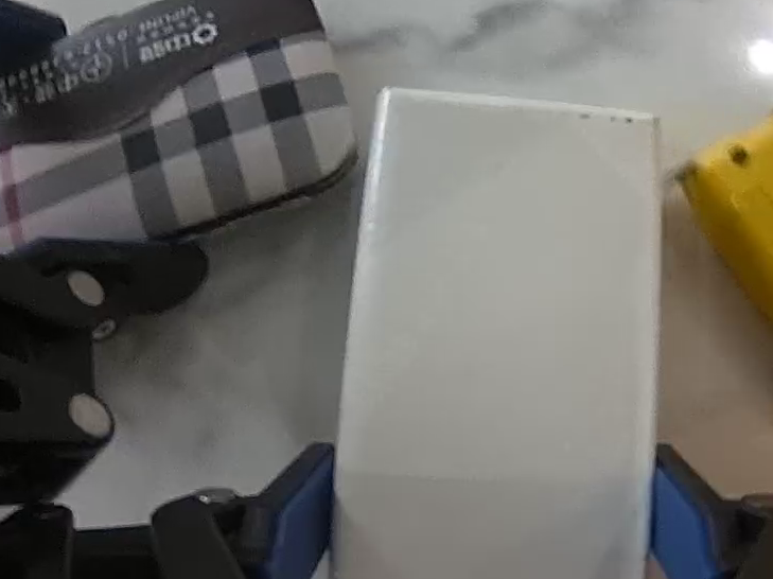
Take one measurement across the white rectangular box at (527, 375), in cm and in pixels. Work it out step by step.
Actual size ≈ 5.3 cm
Edge pixels: (343, 364), (656, 383)
Size in pixels = sqrt((656 - 343)^2 + (383 - 364)^2) = 314 px
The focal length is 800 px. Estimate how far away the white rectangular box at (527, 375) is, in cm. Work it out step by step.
Distance from the camera = focal length * actual size / size in pixels = 800 * 5.3 / 314 = 13.5 cm
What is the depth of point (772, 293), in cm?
17.0
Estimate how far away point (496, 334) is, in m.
0.133
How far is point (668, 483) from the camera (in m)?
0.123
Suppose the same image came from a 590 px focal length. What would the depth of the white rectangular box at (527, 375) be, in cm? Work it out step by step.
Distance from the camera = focal length * actual size / size in pixels = 590 * 5.3 / 314 = 10.0 cm
